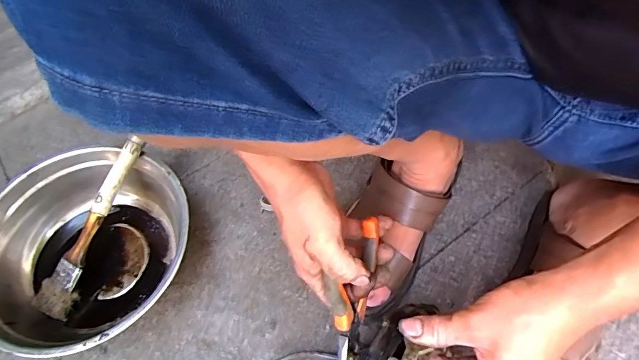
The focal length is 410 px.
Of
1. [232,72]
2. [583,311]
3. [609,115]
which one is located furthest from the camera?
[609,115]

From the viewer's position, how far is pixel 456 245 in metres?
0.51

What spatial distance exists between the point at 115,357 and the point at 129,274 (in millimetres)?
99

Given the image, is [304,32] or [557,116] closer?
[304,32]

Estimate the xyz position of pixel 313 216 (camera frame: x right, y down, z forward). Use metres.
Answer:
(-0.006, 0.028, 0.313)

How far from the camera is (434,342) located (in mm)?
322

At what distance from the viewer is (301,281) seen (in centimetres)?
49.2

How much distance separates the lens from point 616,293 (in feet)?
0.86

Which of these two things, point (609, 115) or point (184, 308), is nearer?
point (609, 115)

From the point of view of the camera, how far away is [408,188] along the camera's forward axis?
0.46 metres

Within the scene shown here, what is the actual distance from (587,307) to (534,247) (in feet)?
0.67

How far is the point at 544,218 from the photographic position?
483 millimetres

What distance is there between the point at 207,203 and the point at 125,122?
0.42 meters

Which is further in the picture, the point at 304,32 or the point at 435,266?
the point at 435,266

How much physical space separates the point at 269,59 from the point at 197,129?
0.143 ft

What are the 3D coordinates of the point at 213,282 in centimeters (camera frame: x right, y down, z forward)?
(-13.1, 12.6, 49.1)

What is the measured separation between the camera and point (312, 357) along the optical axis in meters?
0.44

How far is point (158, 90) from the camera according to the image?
0.14 m

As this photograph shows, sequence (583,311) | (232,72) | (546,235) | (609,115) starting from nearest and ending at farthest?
(232,72)
(583,311)
(609,115)
(546,235)

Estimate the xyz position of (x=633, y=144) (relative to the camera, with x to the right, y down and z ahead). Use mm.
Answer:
(234, -26, 323)

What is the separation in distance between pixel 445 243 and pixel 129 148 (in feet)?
1.31

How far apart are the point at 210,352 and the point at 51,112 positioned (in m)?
0.46

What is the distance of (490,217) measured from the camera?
52.1 cm
